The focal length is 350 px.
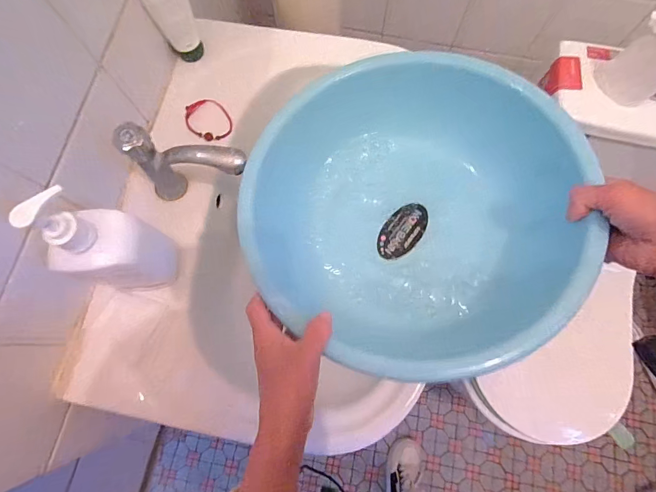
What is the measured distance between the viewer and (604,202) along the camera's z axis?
29.3cm

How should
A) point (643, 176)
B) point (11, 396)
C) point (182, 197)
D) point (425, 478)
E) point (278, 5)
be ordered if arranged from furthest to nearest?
1. point (425, 478)
2. point (643, 176)
3. point (278, 5)
4. point (182, 197)
5. point (11, 396)

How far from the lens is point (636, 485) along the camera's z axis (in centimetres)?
105.6

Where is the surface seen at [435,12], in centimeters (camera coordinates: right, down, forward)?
(21.4, -46.4, 70.2)

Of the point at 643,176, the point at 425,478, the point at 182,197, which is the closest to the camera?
the point at 182,197

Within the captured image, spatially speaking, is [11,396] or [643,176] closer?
[11,396]

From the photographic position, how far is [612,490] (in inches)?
41.58

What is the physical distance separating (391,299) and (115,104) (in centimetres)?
40.0

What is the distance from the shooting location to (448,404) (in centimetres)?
112.2

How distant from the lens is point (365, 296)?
1.302ft

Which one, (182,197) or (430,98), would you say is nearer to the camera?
(430,98)

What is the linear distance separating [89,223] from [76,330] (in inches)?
6.82

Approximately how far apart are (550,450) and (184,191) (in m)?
1.295

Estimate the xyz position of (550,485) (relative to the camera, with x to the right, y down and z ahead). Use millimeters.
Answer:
(669, 724, 1064)

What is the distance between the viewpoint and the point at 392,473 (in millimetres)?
1042

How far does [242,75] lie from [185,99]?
93 mm

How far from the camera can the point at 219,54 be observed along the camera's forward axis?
53.0cm

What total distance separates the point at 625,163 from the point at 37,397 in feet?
3.510

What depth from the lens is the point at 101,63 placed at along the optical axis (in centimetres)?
39.4

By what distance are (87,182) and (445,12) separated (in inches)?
27.70

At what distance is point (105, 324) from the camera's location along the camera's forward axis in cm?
41.4

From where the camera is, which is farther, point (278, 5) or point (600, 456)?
point (600, 456)

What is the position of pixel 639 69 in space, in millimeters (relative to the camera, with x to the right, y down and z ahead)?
(455, -258, 517)
